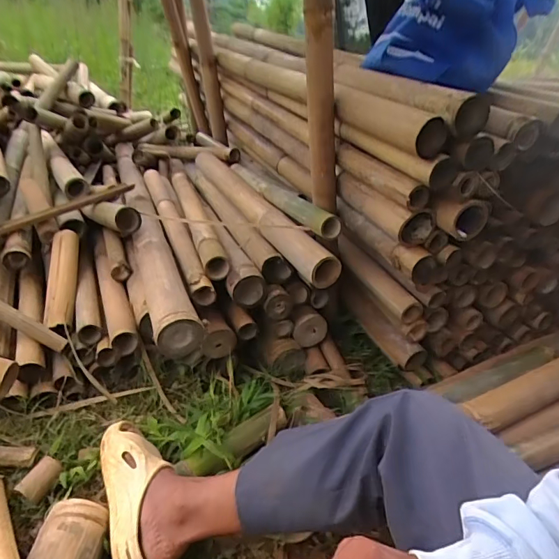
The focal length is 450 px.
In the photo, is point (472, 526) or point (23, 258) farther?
point (23, 258)

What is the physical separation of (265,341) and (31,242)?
620 millimetres

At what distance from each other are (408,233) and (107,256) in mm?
724

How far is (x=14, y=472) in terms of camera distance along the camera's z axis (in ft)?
2.40

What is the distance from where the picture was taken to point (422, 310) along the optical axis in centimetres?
91.7

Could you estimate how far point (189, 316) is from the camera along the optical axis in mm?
744

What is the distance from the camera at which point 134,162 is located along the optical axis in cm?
163.0

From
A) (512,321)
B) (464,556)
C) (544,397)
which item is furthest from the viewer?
(512,321)

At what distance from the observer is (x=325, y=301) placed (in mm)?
1077

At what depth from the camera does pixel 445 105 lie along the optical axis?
70.7cm

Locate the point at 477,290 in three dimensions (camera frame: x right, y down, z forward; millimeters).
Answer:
(434, 24, 979)

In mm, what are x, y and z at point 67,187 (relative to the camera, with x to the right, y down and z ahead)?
(-607, -263, 1281)

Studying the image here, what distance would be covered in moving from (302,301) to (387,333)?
215mm

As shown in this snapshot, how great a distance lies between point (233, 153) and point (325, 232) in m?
0.79

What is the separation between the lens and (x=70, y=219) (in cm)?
116.8

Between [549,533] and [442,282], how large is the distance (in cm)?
65.5

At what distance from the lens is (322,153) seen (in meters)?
0.95

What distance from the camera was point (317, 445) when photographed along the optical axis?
0.59 meters

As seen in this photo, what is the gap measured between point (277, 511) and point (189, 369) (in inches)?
17.16

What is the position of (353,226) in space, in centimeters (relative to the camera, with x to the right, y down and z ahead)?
(16.8, -12.2, 101.8)

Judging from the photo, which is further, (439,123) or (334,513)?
(439,123)

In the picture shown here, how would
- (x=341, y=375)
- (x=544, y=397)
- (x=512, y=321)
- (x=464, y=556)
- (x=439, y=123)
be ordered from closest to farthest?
(x=464, y=556)
(x=439, y=123)
(x=544, y=397)
(x=341, y=375)
(x=512, y=321)

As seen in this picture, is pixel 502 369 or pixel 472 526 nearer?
pixel 472 526
